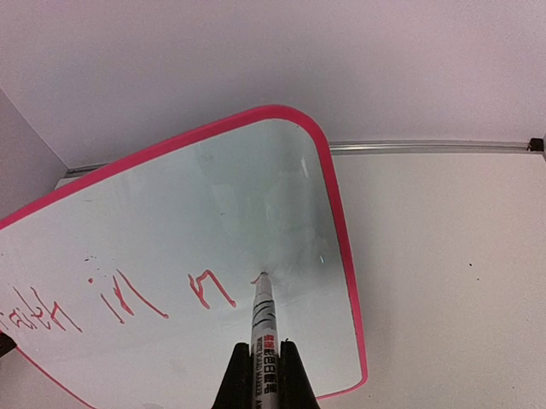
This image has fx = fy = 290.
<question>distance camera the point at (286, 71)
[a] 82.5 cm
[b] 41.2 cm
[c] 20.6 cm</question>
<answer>b</answer>
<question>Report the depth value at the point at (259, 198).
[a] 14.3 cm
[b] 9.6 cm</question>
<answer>a</answer>
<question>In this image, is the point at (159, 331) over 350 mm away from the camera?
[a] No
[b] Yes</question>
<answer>a</answer>
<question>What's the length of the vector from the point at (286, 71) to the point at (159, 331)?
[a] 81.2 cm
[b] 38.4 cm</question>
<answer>b</answer>
